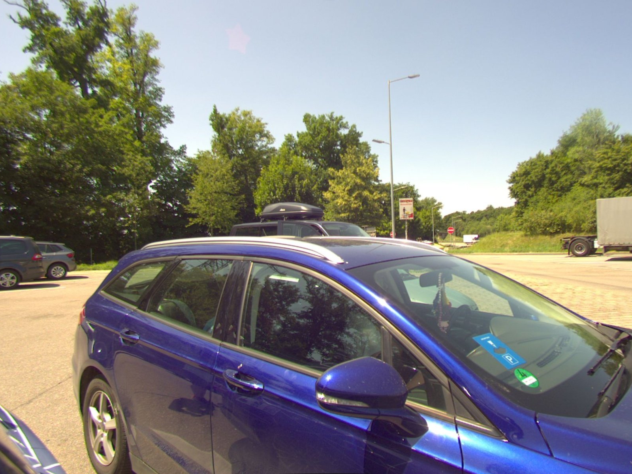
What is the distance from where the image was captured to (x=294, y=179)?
36092 mm

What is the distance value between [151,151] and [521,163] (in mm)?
42857

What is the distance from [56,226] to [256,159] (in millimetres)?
27328

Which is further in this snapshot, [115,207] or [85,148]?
[115,207]

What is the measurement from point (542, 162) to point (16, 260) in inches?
1990

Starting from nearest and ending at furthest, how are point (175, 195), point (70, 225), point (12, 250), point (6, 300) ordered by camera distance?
point (6, 300) < point (12, 250) < point (70, 225) < point (175, 195)

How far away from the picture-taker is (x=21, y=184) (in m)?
23.7

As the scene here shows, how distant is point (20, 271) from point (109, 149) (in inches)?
711

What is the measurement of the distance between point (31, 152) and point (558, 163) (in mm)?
50255

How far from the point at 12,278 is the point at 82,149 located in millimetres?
15308

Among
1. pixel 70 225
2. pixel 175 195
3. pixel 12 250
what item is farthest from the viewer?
pixel 175 195

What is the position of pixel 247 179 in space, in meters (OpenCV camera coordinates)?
(-9.55, -7.87, 55.97)

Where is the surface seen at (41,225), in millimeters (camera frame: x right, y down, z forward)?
(-17894, -705, 26528)

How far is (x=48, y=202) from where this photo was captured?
24729 mm

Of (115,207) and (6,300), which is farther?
(115,207)

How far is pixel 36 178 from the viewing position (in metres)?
24.9

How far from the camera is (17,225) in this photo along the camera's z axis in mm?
25022

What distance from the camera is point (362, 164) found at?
2479 cm

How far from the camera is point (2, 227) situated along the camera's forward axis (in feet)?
73.5

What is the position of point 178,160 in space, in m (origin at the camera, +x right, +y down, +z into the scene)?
(-14.90, -8.04, 43.59)

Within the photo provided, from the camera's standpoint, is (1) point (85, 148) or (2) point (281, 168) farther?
(2) point (281, 168)

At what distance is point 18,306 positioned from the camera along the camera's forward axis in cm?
970

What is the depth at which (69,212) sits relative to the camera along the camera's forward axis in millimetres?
27270
